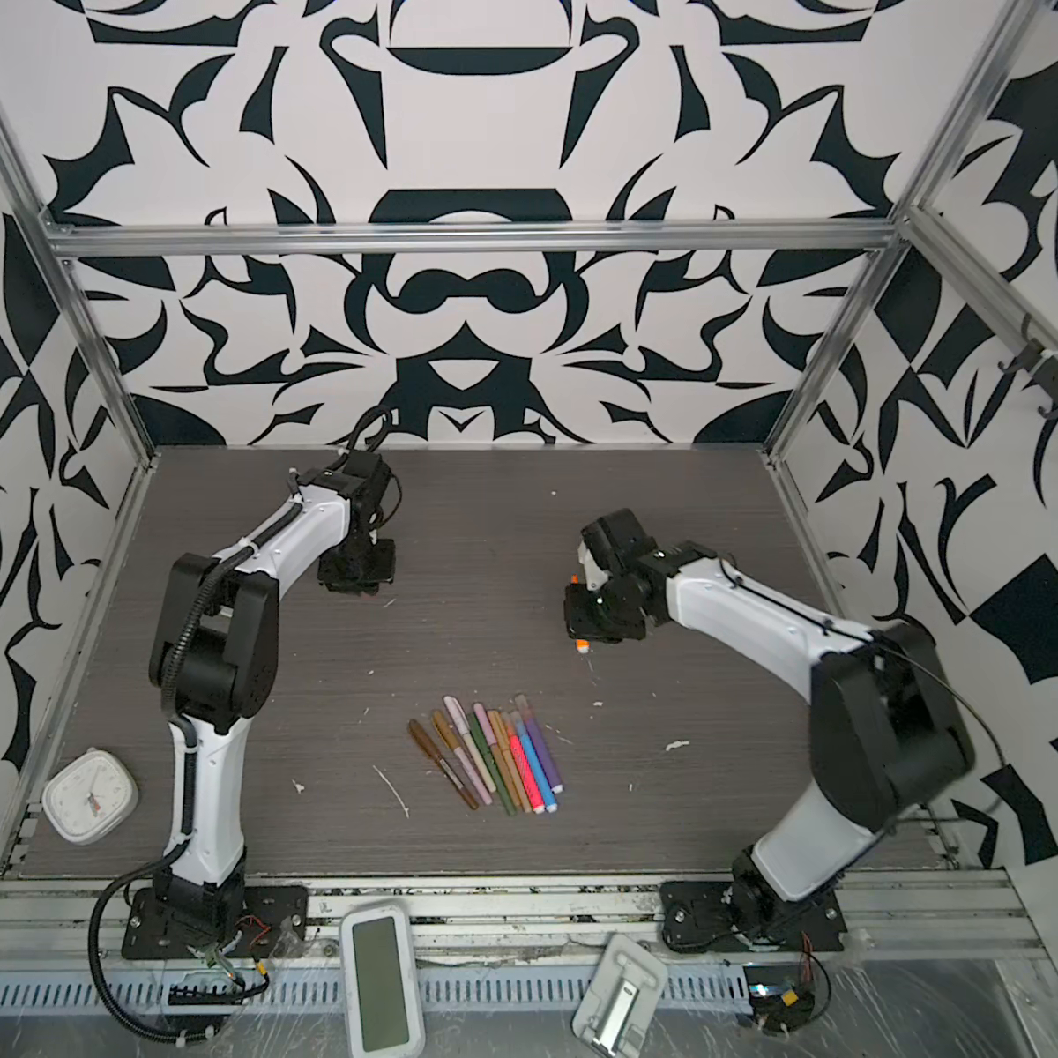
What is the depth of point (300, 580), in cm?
66.2
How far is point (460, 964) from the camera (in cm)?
72.7
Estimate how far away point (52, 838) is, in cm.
78.5
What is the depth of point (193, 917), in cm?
64.7
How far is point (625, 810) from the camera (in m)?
0.83
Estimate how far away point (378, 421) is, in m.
1.24
